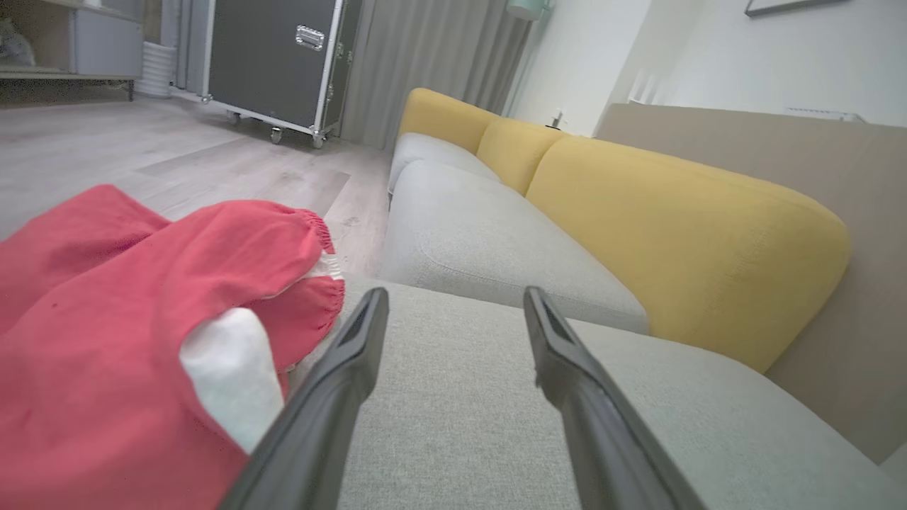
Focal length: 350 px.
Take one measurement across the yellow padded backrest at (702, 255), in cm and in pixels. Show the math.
Physical size ≈ 109.7 cm
Edges: (526, 195), (827, 298)
Size in the image = √((827 - 526)² + (298 - 195)²) = 318 px
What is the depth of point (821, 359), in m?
0.73
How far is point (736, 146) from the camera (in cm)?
104.4
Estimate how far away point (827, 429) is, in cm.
49.4
